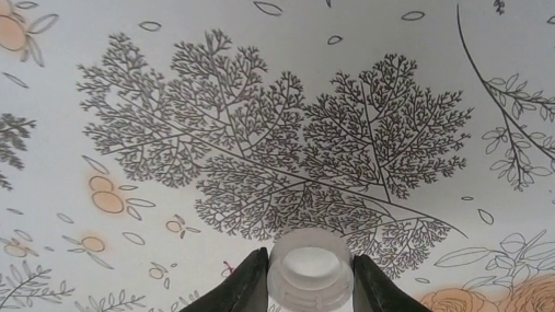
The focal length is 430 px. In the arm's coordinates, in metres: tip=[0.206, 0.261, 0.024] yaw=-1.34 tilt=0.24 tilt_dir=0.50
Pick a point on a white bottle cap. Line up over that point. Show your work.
White bottle cap: at (310, 274)
Going straight down, the gripper lands at: (311, 261)
Gap right in the picture: about 0.000 m
Gap up in the picture: about 0.002 m
Picture right, in the arm's axes = (cos(yaw), sin(yaw)) = (cos(-1.34), sin(-1.34)) = (0.229, -0.973)
Picture up, in the arm's axes = (-sin(yaw), cos(yaw)) = (0.973, 0.229)
Move = gap right * picture right + gap up * picture up = 0.000 * (0.229, -0.973) + 0.002 * (0.973, 0.229) = (0.002, 0.000) m
Goal = tip + move = (0.206, 0.261) + (0.002, 0.000) = (0.208, 0.261) m
Distance to move = sqrt(0.002^2 + 0.000^2) = 0.002 m
Lined up already (within 0.02 m)? 0.002 < 0.02, so yes
